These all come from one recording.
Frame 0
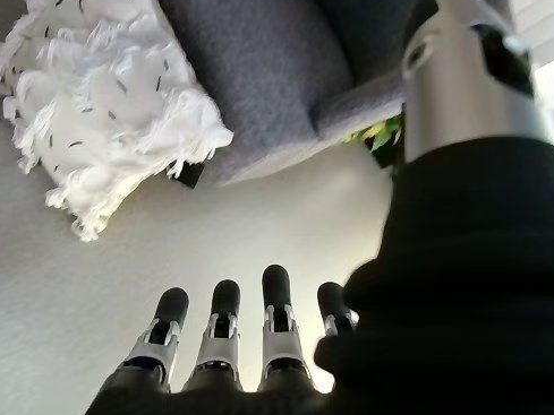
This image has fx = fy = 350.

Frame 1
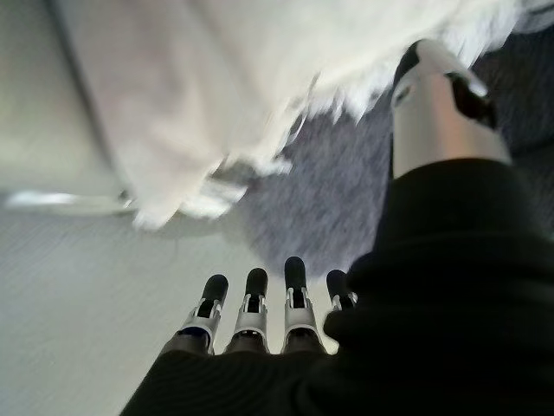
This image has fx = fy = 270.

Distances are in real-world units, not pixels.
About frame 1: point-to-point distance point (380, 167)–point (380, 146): 0.020 metres
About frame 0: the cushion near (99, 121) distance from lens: 0.503 metres
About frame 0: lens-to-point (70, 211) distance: 0.624 metres
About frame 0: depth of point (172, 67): 0.507 metres
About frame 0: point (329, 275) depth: 1.112 metres
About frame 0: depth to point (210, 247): 0.833 metres
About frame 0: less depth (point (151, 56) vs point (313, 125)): Point (151, 56)
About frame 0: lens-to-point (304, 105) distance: 0.673 metres
